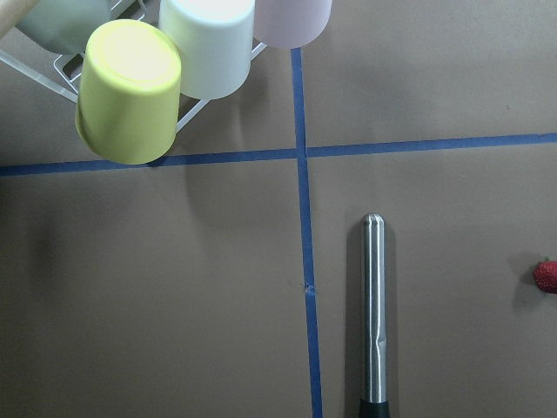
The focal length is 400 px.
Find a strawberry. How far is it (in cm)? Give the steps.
Position in the image: (544, 280)
Opposite edges: (544, 261), (544, 292)
Apparent size = 292 - 261 = 31 px
Real size ~ 2.8 cm
Depth = focal length * real size / apparent size = 400 * 2.8 / 31 = 36.1 cm
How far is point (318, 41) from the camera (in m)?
0.402
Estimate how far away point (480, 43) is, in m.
0.399
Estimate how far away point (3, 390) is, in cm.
39.5
